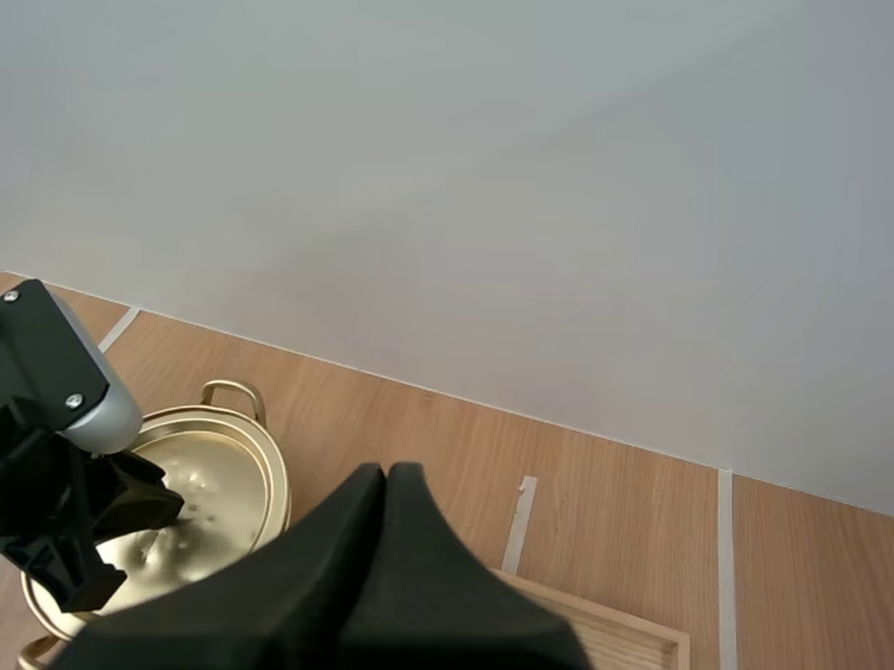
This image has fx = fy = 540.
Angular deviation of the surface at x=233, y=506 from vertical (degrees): 83
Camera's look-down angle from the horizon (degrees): 50
